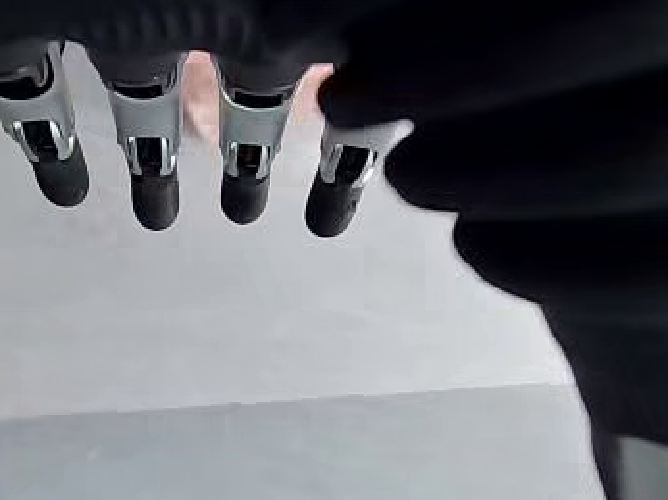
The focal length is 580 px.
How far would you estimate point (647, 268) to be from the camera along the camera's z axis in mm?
67

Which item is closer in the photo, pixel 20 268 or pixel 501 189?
pixel 501 189

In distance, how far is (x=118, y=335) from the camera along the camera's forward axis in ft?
3.716

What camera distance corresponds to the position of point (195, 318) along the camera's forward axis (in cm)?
114.5

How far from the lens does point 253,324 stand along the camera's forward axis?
3.841 ft

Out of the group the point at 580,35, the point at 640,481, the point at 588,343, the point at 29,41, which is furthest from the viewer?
the point at 640,481

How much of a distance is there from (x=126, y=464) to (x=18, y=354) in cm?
32.0

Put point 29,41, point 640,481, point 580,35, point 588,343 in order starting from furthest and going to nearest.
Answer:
1. point 640,481
2. point 29,41
3. point 588,343
4. point 580,35

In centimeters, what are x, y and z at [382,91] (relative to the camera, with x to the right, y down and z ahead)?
(0.6, -2.0, 7.9)

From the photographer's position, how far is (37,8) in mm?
95

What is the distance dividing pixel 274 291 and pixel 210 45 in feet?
3.483

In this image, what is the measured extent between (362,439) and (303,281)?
0.334 meters

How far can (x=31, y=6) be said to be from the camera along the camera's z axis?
9.4 centimetres

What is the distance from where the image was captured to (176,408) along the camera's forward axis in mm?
1223

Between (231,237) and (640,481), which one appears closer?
(640,481)

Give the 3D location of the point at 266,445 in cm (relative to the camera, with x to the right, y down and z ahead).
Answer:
(-13.2, 38.8, 111.9)

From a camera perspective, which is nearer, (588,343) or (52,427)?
(588,343)

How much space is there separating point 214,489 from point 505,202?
1.060 m

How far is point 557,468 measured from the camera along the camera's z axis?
1.074m

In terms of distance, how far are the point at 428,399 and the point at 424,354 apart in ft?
0.311

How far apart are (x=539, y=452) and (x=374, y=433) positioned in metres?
0.301

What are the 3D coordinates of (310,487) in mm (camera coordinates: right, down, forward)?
(-41, 429, 1021)

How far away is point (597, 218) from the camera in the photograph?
7.2 centimetres
